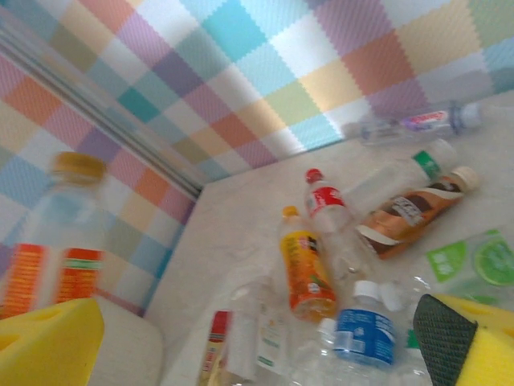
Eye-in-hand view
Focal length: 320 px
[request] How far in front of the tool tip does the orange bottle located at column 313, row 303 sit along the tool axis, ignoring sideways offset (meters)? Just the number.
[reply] 0.245
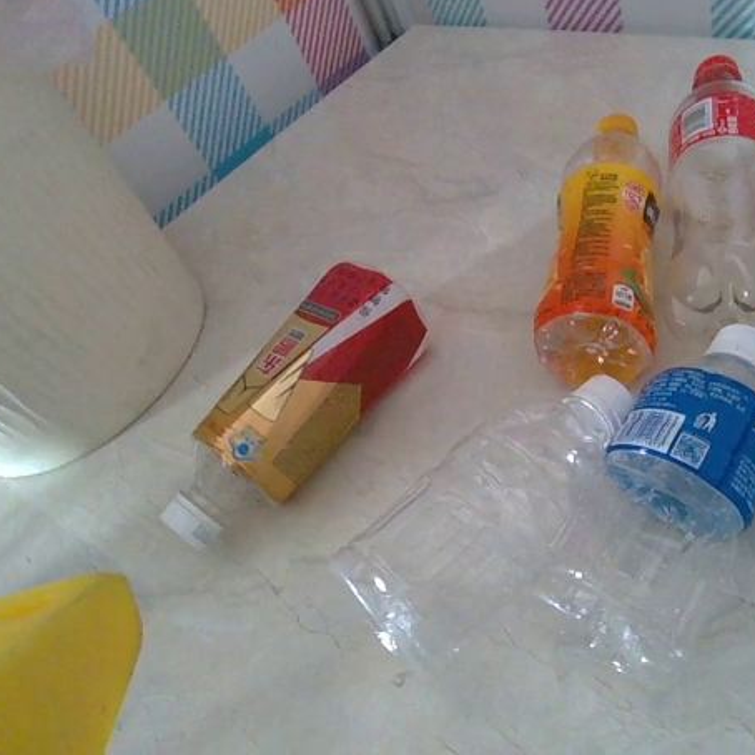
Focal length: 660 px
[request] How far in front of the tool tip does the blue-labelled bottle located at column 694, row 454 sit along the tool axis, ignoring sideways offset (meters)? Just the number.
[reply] 0.143
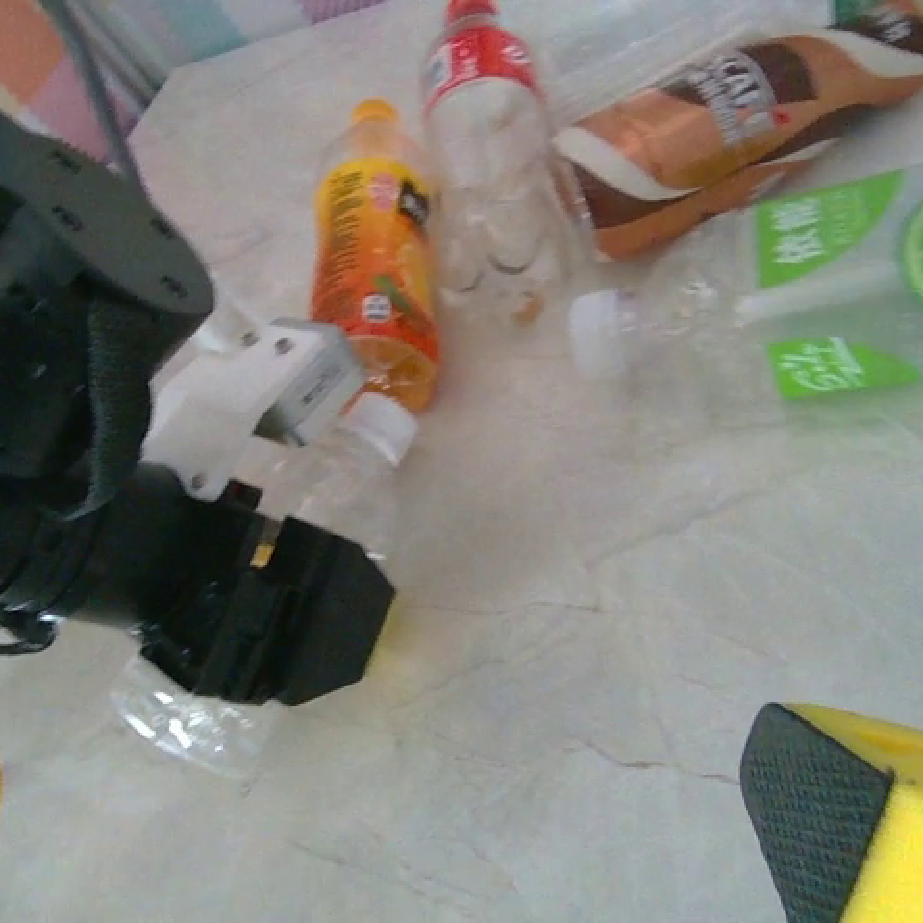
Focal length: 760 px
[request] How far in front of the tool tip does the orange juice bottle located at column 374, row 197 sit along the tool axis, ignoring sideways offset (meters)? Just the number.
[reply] 0.321
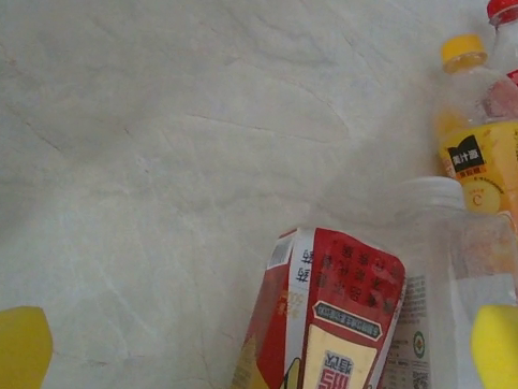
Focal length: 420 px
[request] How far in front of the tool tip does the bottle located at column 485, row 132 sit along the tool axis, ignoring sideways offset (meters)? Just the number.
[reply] 0.194
